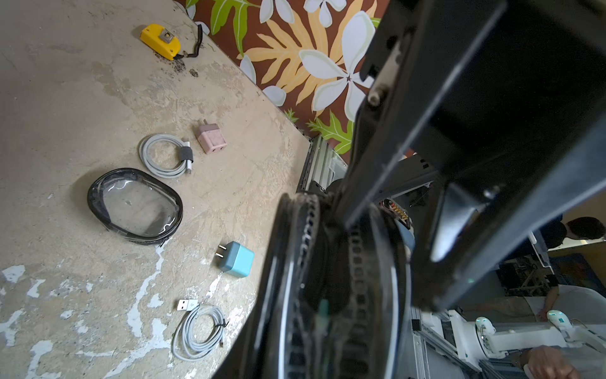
Query: How long would a straight line from pixel (165, 347) to the yellow tape measure at (160, 40) be? Measure in m.
Result: 0.480
Query: Is pixel (165, 347) or is the yellow tape measure at (160, 40) the farther one from the camera?
Result: yellow tape measure at (160, 40)
Query: What's the depth to pixel (232, 44)? Measure in m.
Result: 0.605
